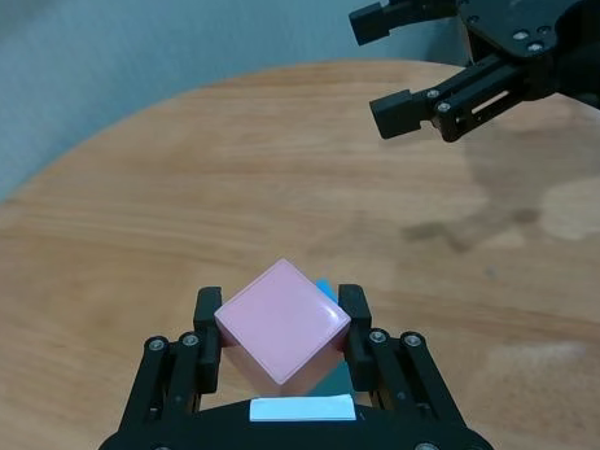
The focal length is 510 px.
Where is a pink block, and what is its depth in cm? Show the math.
Location: (284, 330)
Endpoints: (244, 289), (324, 376)
Size in pixels = sqrt((324 - 244)^2 + (376 - 289)^2) = 118 px
Real size ≈ 3.7 cm
Depth = focal length * real size / size in pixels = 510 * 3.7 / 118 = 16.0 cm
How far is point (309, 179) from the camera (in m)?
0.38
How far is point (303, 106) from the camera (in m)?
0.44
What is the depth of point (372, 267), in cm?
31.0
